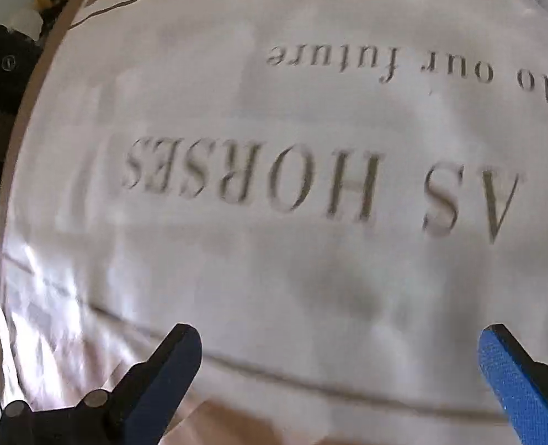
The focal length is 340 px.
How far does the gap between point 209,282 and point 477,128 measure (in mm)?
136

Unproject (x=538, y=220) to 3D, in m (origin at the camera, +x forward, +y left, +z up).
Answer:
(0.105, -0.104, 0.001)

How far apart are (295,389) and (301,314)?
0.033 m

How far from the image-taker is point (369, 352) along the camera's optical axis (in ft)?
0.398

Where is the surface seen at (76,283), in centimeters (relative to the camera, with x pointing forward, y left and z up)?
(18.9, 12.9, -3.7)

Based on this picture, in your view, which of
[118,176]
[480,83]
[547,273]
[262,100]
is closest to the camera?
[547,273]

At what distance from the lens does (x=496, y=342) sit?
0.075 metres

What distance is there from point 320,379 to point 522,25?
19.8 centimetres

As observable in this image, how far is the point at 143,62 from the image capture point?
0.652 ft

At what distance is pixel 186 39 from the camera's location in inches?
7.38

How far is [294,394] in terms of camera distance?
12.9cm

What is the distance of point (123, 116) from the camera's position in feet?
0.638

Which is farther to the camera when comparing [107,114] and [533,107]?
[107,114]

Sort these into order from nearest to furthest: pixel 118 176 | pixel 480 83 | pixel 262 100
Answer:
pixel 480 83 < pixel 262 100 < pixel 118 176

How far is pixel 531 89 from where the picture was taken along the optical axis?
0.112 metres

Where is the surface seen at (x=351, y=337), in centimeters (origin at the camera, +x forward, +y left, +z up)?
(12.5, -2.9, -4.5)

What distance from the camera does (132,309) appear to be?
6.56 inches

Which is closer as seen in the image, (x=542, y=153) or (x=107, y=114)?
(x=542, y=153)

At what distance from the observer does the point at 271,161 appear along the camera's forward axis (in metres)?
0.150

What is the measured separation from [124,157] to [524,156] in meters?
0.208

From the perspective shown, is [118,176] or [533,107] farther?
[118,176]

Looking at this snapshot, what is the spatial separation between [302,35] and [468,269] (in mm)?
139

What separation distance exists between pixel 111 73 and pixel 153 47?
4.0cm
